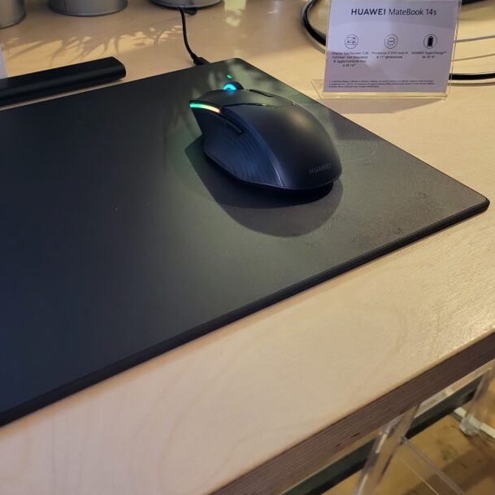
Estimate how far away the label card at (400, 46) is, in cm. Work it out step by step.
Edge pixels: (325, 46), (455, 46)
Real size ≈ 10.9 cm
Size in the image = 455 - 325 = 130 px
Focal length ≈ 580 px
Depth = focal length * real size / size in the image = 580 * 10.9 / 130 = 48.6 cm
